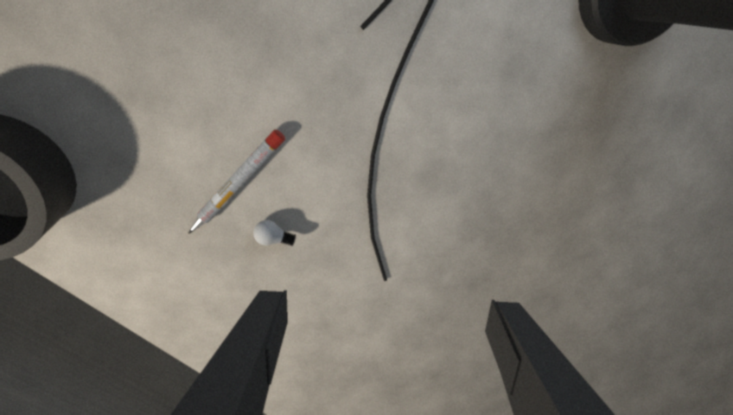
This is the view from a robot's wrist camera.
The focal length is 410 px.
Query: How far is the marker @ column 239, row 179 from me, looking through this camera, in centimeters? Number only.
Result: 34.5
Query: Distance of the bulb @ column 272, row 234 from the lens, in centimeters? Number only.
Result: 36.5
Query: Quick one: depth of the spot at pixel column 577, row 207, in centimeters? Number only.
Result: 42.9
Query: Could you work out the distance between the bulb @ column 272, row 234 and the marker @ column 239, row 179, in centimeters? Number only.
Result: 5.7
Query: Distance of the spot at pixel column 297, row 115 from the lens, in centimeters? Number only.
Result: 34.1
